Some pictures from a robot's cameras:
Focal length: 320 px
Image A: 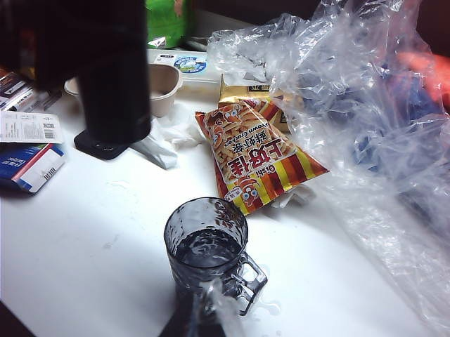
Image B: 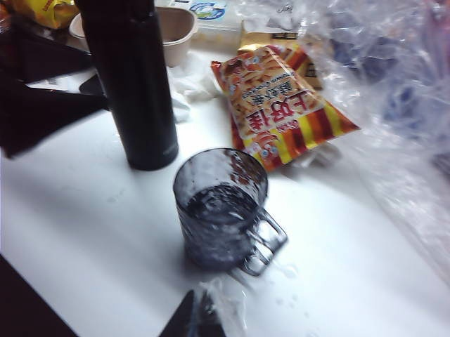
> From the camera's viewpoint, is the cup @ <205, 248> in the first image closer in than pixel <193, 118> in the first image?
yes
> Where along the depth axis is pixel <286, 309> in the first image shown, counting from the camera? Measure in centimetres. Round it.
34
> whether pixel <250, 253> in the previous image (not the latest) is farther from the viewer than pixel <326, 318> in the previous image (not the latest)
yes
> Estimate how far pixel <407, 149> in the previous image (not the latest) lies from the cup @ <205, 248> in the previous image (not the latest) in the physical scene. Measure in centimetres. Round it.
24
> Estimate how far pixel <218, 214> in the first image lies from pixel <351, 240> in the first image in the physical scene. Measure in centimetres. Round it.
18
